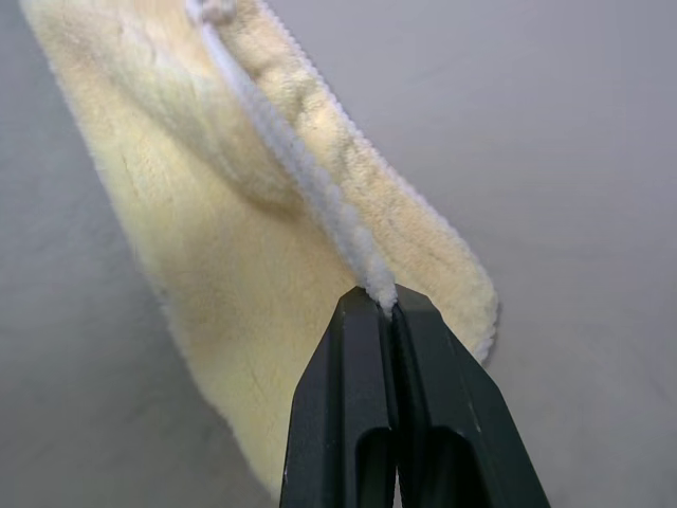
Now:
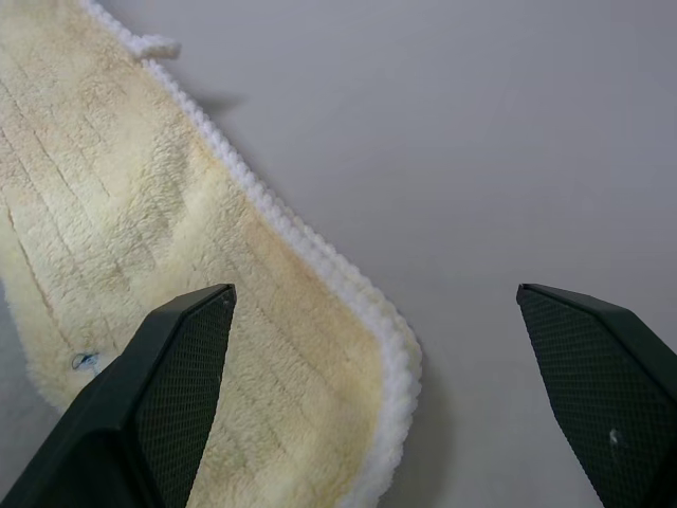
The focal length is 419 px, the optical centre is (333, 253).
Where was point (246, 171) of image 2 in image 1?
[351, 121]
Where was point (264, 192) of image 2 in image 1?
[366, 141]
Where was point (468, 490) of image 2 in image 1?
[524, 413]
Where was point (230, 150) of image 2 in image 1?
[336, 99]
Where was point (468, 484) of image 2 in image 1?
[525, 408]
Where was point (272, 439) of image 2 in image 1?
hidden
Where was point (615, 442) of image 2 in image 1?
on the gripper
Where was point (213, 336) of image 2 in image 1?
on the gripper
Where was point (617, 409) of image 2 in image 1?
on the gripper
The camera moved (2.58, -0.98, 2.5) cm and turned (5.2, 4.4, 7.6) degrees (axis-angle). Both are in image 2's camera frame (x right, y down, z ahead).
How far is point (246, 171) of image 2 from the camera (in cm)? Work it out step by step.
Match in image 1: (351, 121)
Lens distortion: small
With the camera's turn undone = (351, 121) rotated by (-5.2, -4.4, -7.6) degrees = (304, 162)
Shift in x = 304 - 246 = 58 px
Pixels from centre = 304 - 333 = -29 px
Depth = (focal length * move right - pixels from centre * move ahead) / shift = (419 * 2.58 - (-29) * 2.5) / 58 = (1081.02 - (-72.5)) / 58 = 1153.52 / 58 = 19.9 cm
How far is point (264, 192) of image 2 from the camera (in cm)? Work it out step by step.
Match in image 1: (366, 141)
Lens distortion: small
With the camera's turn undone = (366, 141) rotated by (-5.2, -4.4, -7.6) degrees = (321, 180)
Shift in x = 321 - 264 = 57 px
Pixels from centre = 321 - 333 = -12 px
Depth = (focal length * move right - pixels from centre * move ahead) / shift = (419 * 2.58 - (-12) * 2.5) / 57 = (1081.02 - (-30)) / 57 = 1111.02 / 57 = 19.5 cm
